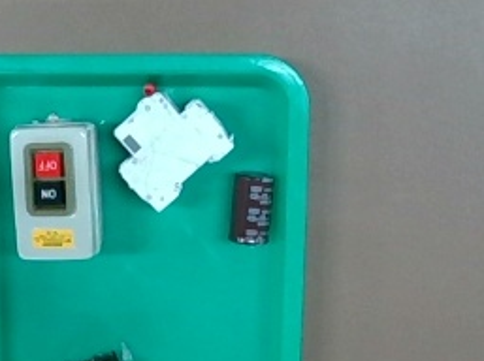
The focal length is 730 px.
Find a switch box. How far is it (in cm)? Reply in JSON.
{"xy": [55, 162], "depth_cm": 51.9}
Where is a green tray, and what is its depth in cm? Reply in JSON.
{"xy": [206, 309], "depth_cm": 57.2}
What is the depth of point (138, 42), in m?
0.541
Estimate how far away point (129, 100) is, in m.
0.549
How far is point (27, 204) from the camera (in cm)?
52.4
